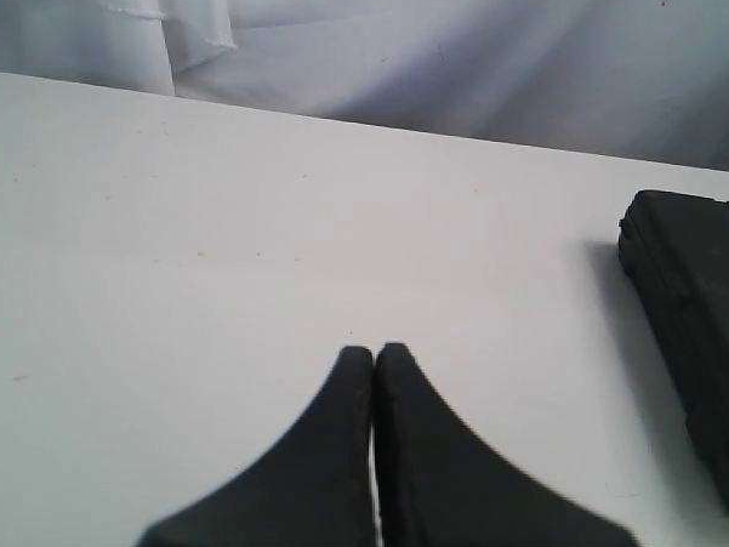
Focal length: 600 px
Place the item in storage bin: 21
Q: Between the spot at (74, 191) and the case near (701, 328), what's the distance, in inches? Reply in plain English.
A: Measured point to point, the spot at (74, 191) and the case near (701, 328) are 18.9 inches apart.
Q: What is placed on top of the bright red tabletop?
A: The tabletop is white, not red.
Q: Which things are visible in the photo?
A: Gripper jaws, a table, a dark object and hanging fabric.
Q: Estimate the distance between the camera and the case near (701, 328). [inches] Reply in plain English.
A: The camera depth at the case near (701, 328) is 13.9 inches.
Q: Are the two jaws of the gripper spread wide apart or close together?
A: The two jaws of the gripper are close together.
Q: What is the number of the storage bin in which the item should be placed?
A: The item should be placed in storage bin 21.
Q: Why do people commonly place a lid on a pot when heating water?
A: A lid retains heat, so the water boils sooner.
